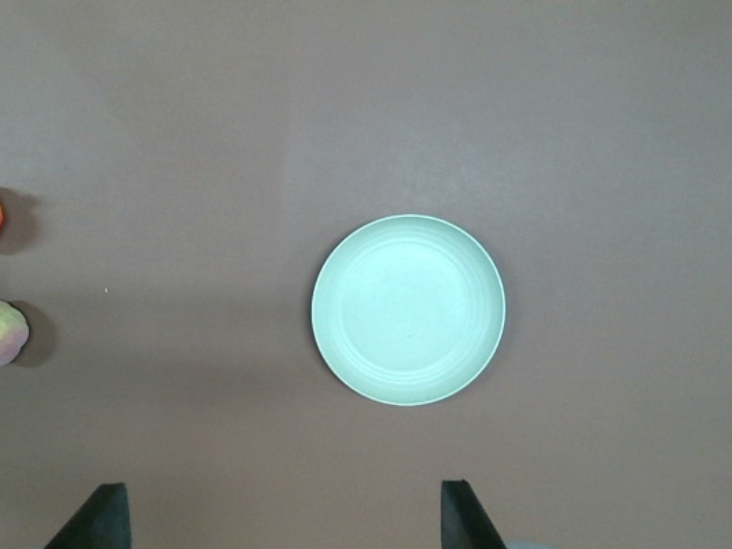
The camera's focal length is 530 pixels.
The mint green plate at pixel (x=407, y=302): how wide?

About 225 mm.

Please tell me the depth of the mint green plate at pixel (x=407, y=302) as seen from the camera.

About 636 mm.

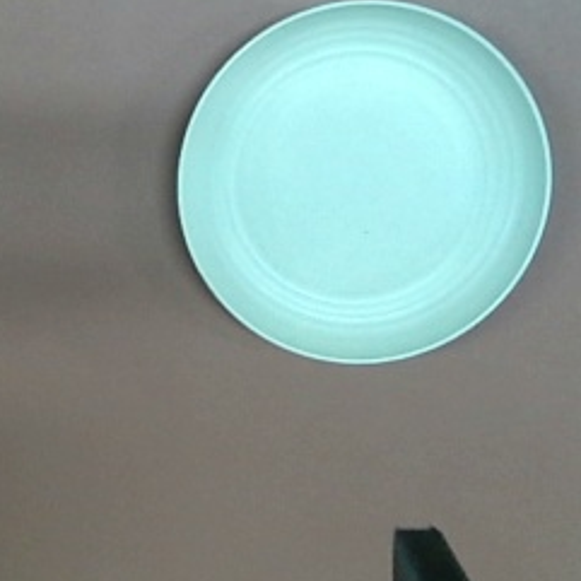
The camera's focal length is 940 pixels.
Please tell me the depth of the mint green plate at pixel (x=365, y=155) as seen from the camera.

About 580 mm.

